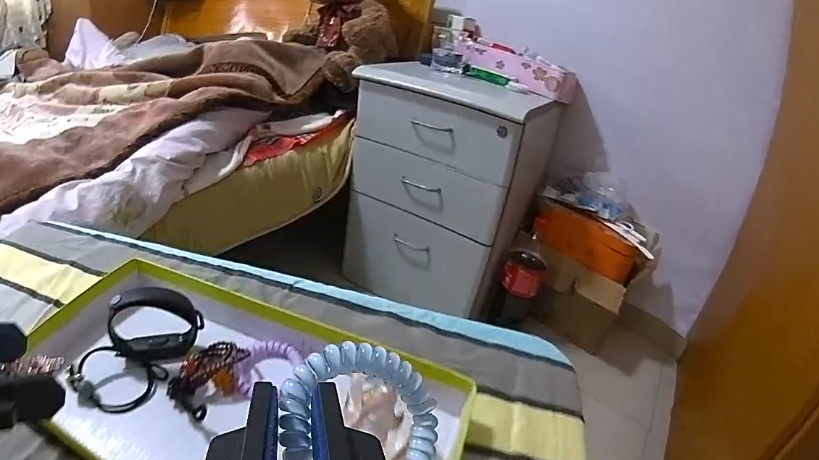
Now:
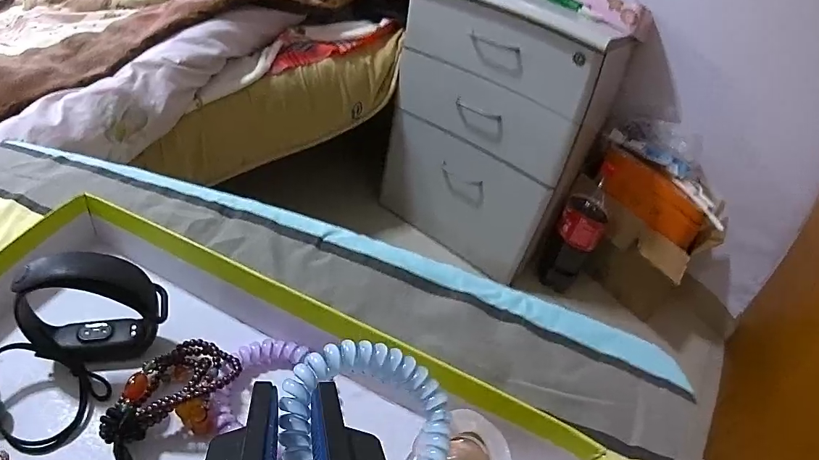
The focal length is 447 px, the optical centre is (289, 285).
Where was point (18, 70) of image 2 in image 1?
[29, 159]
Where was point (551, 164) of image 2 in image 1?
[486, 226]
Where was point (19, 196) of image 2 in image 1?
[73, 262]
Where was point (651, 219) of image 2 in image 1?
[587, 261]
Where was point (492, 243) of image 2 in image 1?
[442, 300]
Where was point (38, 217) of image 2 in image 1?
[94, 277]
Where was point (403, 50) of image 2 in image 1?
[355, 138]
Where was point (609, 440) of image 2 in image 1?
[495, 392]
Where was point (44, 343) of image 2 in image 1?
[122, 348]
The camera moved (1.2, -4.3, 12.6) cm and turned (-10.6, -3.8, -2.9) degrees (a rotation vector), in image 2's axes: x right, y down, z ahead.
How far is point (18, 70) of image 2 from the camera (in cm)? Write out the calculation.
In image 1: (29, 159)
Lens distortion: too large to triangulate
Depth by eye ≈ 57.3 cm
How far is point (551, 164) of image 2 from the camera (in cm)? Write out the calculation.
In image 1: (486, 226)
Lens distortion: too large to triangulate
Depth by eye ≈ 68.2 cm
